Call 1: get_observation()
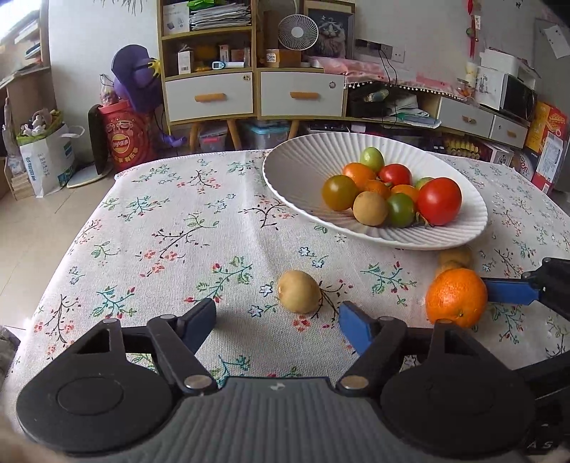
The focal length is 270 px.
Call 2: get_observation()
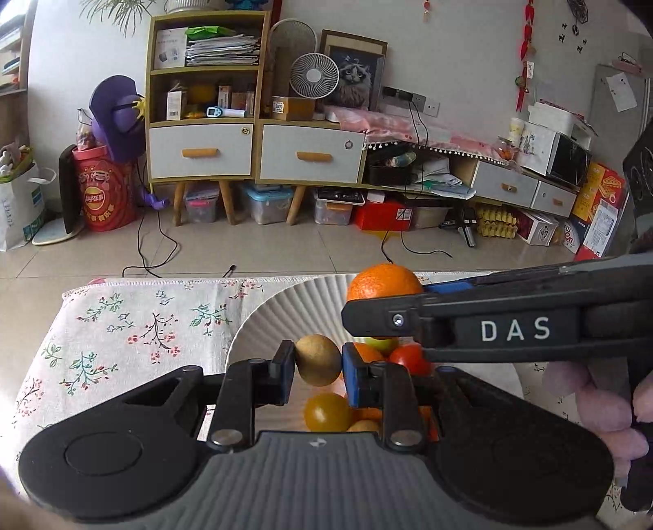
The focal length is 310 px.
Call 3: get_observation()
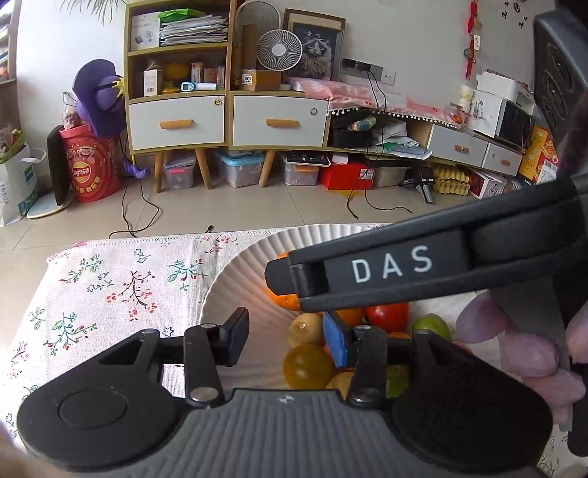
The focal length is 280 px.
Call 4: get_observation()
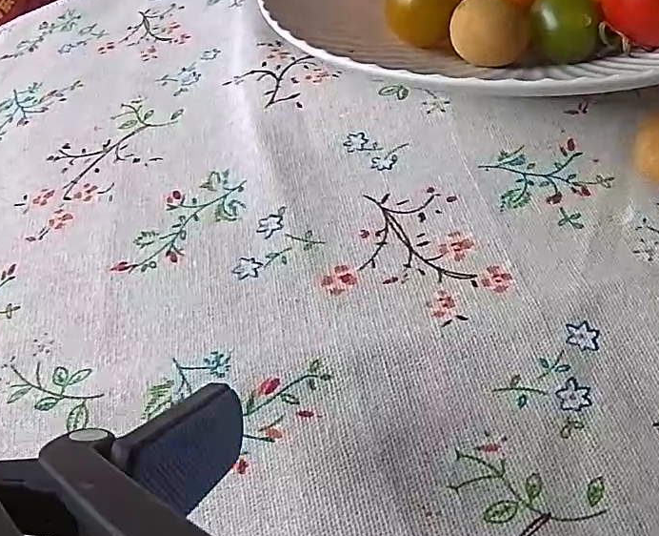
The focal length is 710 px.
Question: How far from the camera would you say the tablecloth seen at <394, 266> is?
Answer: About 205 mm from the camera.

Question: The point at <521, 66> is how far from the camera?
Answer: It's about 230 mm away.

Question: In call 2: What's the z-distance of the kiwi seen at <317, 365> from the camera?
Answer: 139 mm, roughly.

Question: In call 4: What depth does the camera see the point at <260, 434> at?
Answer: Looks like 173 mm.

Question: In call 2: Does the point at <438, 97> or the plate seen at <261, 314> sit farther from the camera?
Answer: The farther one is the point at <438, 97>.

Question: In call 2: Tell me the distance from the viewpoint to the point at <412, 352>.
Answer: Maybe 203 mm.

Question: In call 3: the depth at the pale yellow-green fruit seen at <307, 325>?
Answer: About 165 mm from the camera.

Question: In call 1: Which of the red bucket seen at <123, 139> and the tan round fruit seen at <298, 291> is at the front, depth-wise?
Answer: Closer: the tan round fruit

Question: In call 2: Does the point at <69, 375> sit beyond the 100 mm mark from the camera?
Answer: Yes.

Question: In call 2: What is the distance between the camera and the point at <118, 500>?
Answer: 35 mm from the camera.

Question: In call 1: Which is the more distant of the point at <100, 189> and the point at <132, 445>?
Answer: The point at <100, 189> is the farther one.

